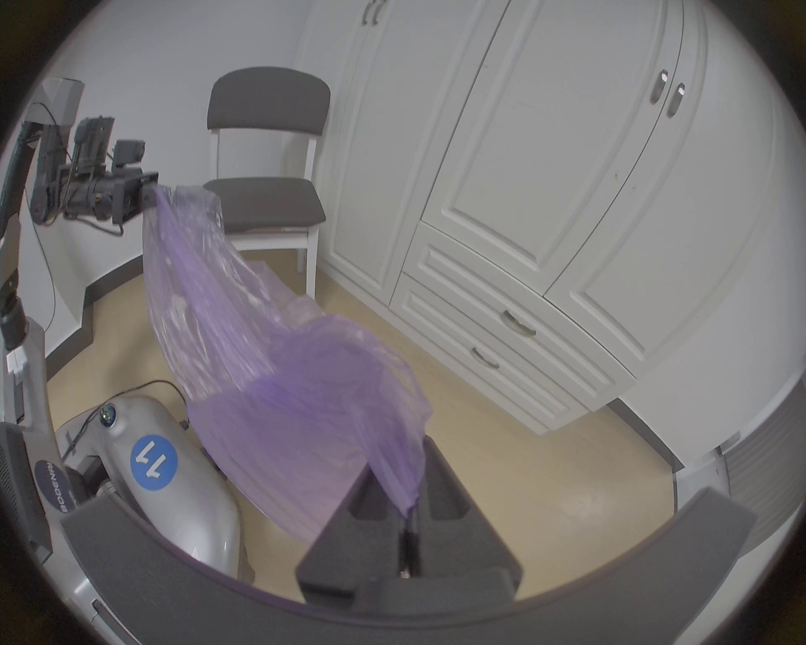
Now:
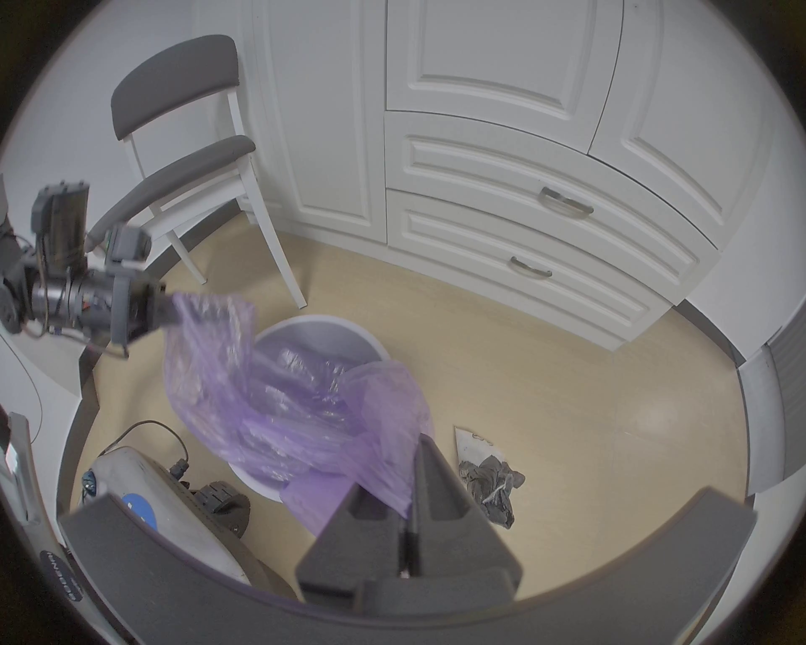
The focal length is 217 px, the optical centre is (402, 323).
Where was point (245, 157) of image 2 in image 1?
[316, 225]
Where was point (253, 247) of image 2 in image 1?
[280, 263]
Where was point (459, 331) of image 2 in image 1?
[421, 389]
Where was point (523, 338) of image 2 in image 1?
[467, 407]
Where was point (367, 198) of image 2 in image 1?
[385, 270]
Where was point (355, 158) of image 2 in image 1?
[387, 241]
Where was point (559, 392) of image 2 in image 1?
[483, 454]
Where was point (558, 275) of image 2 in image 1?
[504, 369]
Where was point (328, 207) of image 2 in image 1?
[353, 262]
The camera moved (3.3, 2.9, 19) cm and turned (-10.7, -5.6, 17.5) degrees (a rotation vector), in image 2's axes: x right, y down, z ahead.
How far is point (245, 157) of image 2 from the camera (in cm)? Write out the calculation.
In image 1: (316, 225)
Lens distortion: too large to triangulate
Depth ≈ 26.6 cm
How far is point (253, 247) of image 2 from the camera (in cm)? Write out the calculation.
In image 1: (280, 263)
Lens distortion: too large to triangulate
Depth ≈ 77.8 cm
